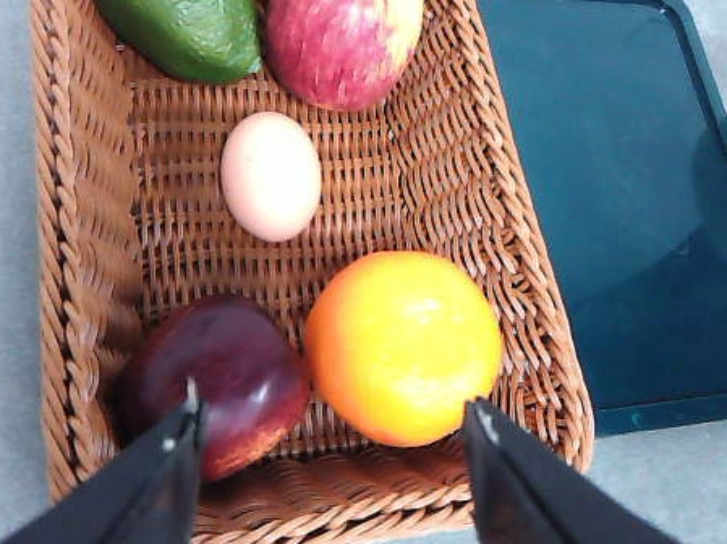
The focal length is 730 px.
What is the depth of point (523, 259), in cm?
30.9
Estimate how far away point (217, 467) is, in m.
0.25
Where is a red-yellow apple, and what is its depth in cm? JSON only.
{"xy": [347, 2], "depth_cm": 31.1}
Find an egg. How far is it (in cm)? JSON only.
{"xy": [267, 164], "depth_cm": 30.7}
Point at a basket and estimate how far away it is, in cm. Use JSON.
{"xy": [143, 238], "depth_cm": 32.2}
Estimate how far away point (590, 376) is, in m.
0.36
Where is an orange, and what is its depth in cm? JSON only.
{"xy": [402, 327], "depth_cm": 27.3}
